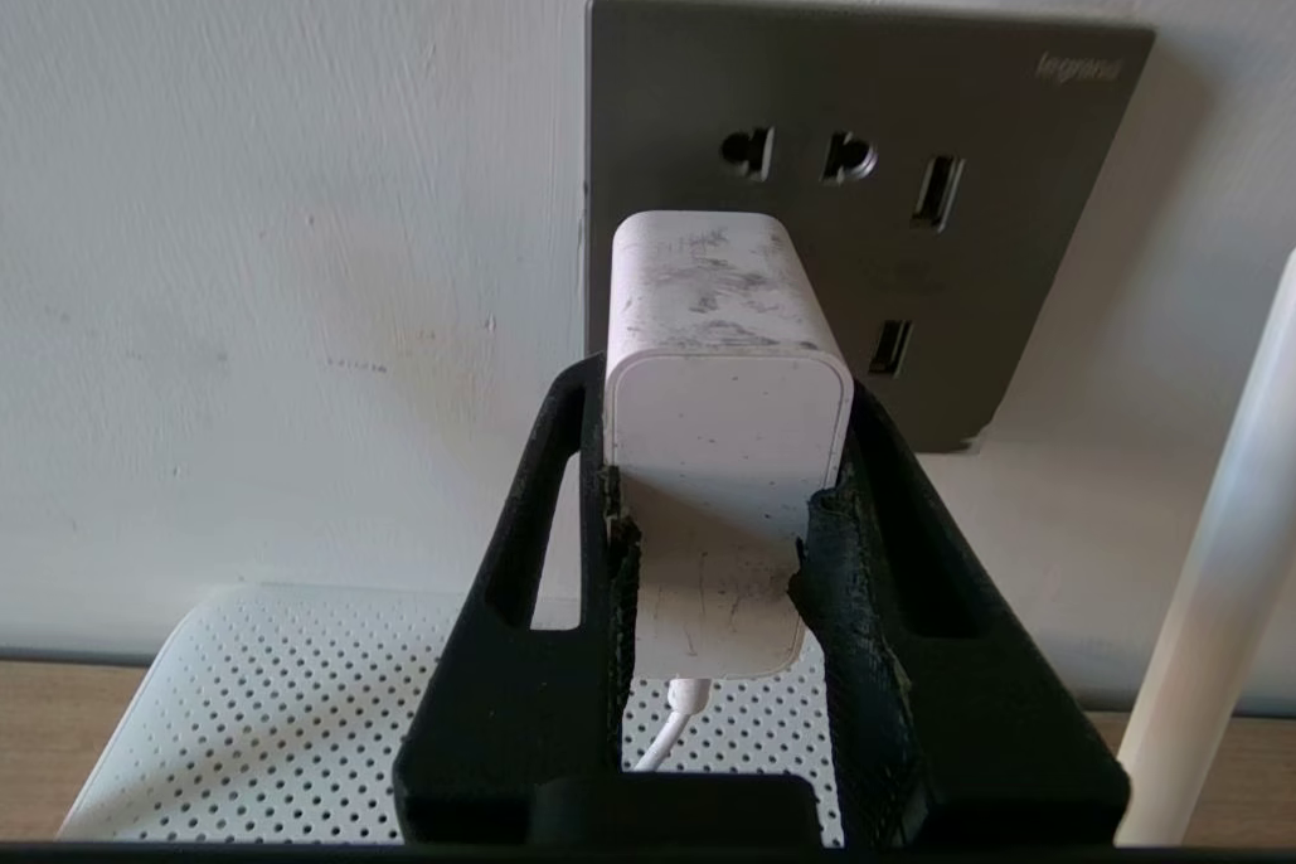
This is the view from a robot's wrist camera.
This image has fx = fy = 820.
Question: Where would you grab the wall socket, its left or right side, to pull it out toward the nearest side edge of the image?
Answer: right

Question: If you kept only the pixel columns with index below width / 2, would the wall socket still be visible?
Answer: no

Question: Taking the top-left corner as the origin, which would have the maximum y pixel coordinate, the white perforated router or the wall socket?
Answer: the white perforated router

